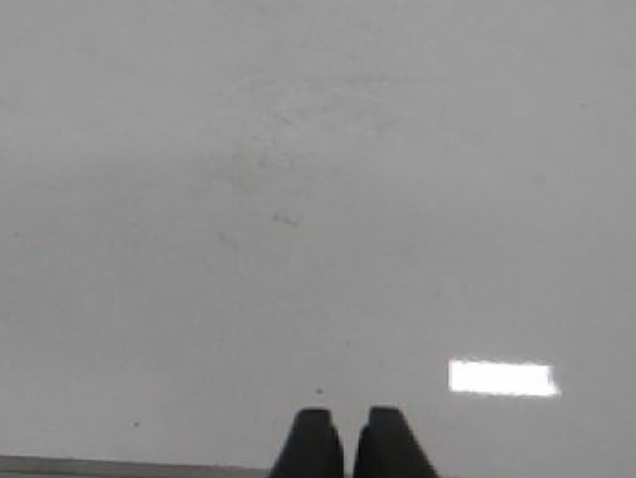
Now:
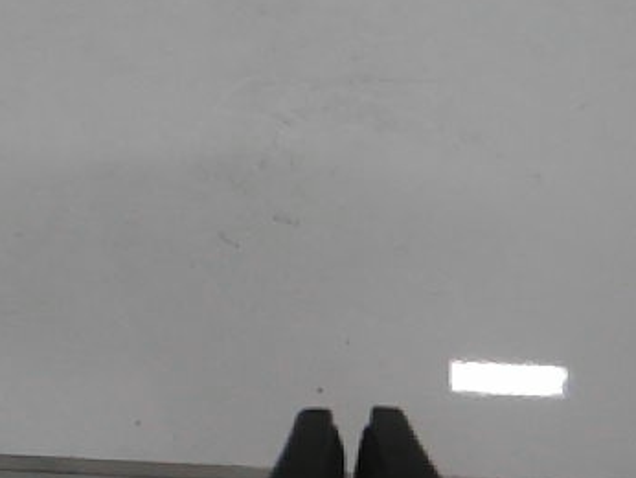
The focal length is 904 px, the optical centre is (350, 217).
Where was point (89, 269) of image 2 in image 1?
[87, 269]
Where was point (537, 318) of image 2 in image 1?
[537, 319]
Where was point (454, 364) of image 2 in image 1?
[454, 365]
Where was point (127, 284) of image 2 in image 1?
[126, 284]
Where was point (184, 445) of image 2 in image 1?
[183, 446]
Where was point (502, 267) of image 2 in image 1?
[502, 268]
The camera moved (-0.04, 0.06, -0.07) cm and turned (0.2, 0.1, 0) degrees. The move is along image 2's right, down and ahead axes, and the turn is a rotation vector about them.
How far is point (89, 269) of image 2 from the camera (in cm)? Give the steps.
Same point in image 1: (87, 269)
Lens distortion: small
Without the rotation = (87, 269) rotated by (-0.2, -0.1, 0) degrees = (85, 272)
Parallax in x = 85 − 89 = -4 px, too small to triangulate
Depth by eye ≈ 18.3 cm
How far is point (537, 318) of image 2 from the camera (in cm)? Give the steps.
Same point in image 1: (537, 319)
Lens distortion: small
Without the rotation = (537, 319) rotated by (-0.2, -0.1, 0) degrees = (535, 322)
Parallax in y = 322 − 318 = 4 px, too small to triangulate
Depth by eye ≈ 17.7 cm
